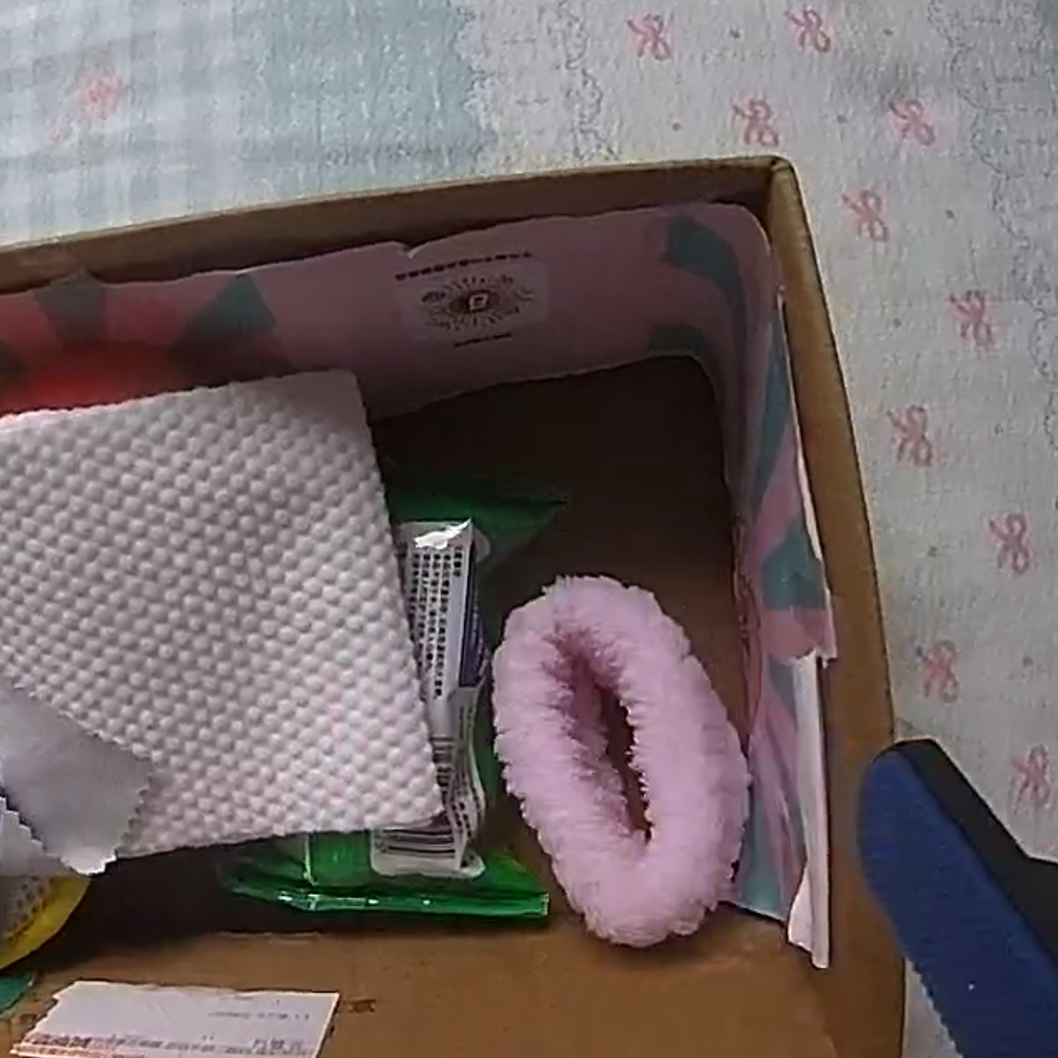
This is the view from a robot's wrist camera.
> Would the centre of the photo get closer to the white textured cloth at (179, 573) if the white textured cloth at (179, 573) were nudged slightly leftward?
no
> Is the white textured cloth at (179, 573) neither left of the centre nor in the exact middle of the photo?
no
